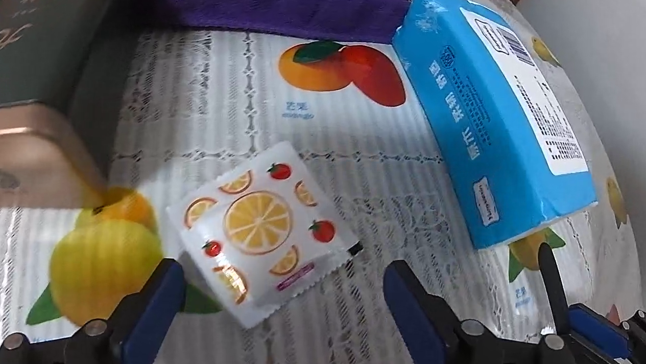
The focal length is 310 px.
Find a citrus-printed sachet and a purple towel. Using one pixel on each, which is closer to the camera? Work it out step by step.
Citrus-printed sachet: at (262, 233), depth ≈ 13.2 cm
Purple towel: at (264, 2), depth ≈ 16.6 cm
Comparison: 13.2 < 16.6
Closer to the camera: citrus-printed sachet
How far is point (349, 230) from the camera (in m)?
0.141
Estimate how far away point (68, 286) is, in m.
0.105
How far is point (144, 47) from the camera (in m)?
0.165
